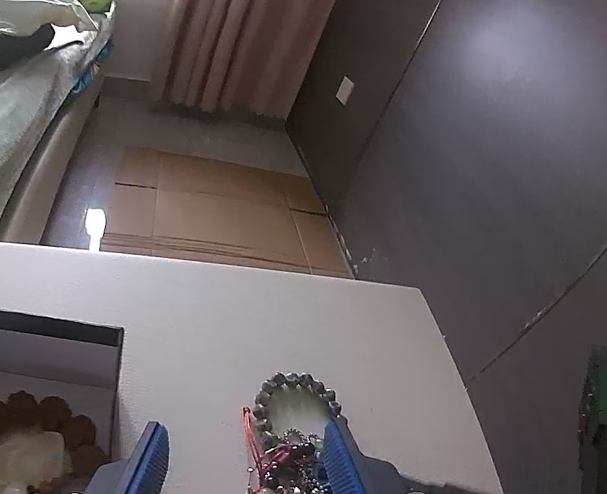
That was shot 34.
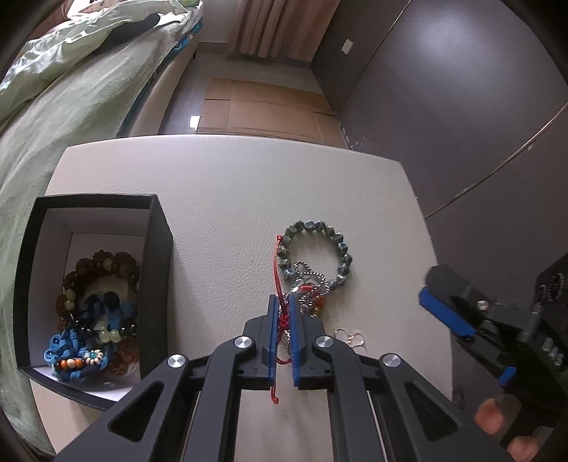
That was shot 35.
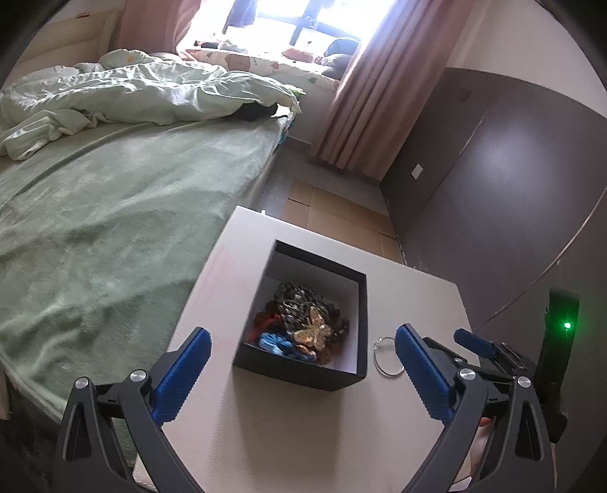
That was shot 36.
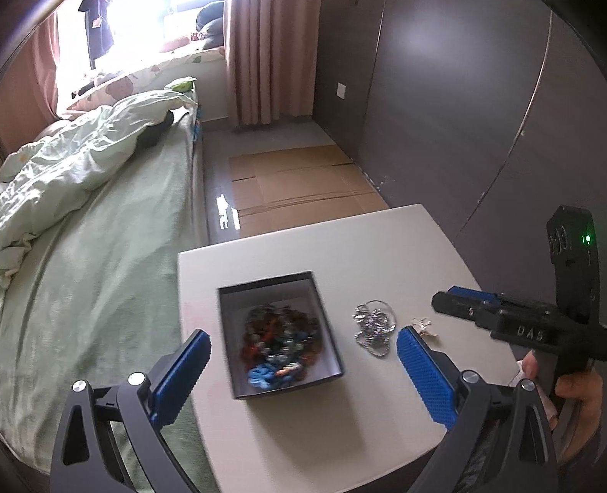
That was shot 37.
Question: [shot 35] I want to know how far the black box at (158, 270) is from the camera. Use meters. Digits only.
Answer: 0.111

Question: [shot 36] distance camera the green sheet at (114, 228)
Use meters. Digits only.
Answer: 0.224

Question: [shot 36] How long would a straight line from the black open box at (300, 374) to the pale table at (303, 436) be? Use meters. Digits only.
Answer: 0.065

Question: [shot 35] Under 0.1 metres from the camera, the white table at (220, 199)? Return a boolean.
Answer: false

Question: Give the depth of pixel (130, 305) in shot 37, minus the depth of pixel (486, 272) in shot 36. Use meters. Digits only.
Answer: -0.382

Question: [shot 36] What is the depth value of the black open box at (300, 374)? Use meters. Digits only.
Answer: 0.176

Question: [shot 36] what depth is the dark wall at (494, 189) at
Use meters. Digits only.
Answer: 0.665

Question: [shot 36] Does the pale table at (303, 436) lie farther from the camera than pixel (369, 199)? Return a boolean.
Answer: false

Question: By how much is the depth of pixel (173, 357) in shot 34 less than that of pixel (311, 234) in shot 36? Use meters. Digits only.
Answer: 0.122

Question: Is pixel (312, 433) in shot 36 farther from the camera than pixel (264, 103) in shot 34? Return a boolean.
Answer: false

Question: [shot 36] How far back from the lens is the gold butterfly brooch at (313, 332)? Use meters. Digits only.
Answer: 0.204

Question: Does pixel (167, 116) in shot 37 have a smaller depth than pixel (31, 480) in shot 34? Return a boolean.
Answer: false

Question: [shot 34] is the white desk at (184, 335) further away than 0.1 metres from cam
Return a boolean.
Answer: true

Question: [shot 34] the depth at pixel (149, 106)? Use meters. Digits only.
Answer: 1.527

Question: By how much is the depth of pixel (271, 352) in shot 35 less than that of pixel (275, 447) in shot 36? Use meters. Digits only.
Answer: 0.075

